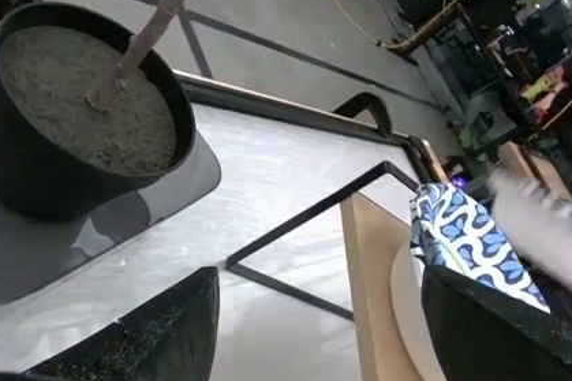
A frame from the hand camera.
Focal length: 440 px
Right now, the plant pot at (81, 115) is 204 mm from the gripper tips.
